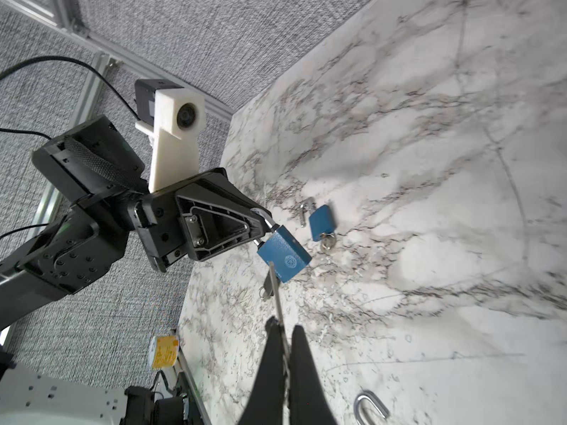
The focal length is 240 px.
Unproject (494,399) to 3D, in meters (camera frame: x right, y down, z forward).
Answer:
(0.140, 0.116, 0.157)

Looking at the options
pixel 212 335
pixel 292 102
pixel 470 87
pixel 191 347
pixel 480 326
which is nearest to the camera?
pixel 480 326

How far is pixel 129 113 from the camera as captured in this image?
744mm

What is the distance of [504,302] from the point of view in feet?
0.531

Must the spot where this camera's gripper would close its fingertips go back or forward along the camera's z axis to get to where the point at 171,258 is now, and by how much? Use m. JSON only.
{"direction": "forward", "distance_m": 0.124}

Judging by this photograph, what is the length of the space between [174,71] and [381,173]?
0.765 meters

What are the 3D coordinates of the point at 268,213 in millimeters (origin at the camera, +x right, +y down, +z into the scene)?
(-12, 0, 190)

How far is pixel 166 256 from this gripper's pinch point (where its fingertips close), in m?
0.159

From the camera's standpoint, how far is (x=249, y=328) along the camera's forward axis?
0.422 meters

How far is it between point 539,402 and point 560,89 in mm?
195

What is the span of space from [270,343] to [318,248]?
25.1 centimetres

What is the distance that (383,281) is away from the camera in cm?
23.8

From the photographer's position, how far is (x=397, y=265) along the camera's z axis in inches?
9.06

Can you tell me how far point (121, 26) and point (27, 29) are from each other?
0.792 feet

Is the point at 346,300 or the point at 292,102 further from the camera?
the point at 292,102

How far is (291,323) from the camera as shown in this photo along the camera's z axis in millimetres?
336

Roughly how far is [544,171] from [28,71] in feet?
3.321

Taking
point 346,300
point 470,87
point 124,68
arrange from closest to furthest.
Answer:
point 470,87, point 346,300, point 124,68

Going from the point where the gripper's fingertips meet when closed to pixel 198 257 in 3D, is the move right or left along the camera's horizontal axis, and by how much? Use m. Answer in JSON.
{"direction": "left", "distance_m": 0.079}

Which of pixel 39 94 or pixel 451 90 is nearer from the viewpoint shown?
pixel 451 90

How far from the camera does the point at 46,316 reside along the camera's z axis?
0.659m

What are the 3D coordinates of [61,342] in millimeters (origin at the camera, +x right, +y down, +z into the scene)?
(-602, 330, 676)

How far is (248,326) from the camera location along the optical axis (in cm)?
42.6

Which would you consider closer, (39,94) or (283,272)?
(283,272)

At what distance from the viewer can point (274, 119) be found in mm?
549

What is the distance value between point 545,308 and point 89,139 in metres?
0.363

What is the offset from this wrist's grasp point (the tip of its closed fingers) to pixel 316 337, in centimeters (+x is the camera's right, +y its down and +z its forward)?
(3.8, 9.5, 19.8)
